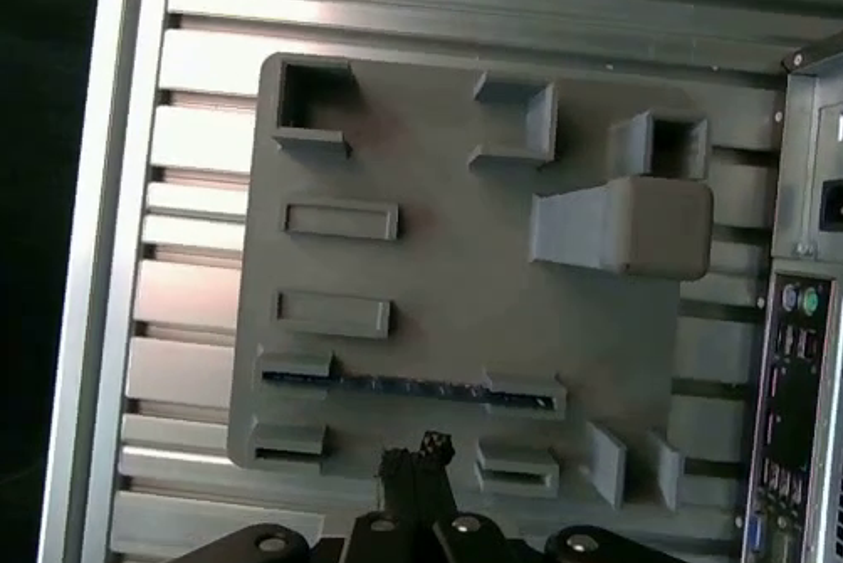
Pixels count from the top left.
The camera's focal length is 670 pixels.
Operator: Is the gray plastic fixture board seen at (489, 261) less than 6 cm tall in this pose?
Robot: Nope
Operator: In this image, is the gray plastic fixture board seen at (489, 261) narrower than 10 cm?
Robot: Nope
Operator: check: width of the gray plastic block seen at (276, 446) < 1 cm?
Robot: Nope
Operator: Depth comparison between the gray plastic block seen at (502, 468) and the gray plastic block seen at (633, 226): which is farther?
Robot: The gray plastic block seen at (502, 468)
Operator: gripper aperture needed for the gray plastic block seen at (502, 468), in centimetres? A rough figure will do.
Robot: 2 cm
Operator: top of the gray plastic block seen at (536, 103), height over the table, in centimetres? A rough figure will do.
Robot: 5 cm
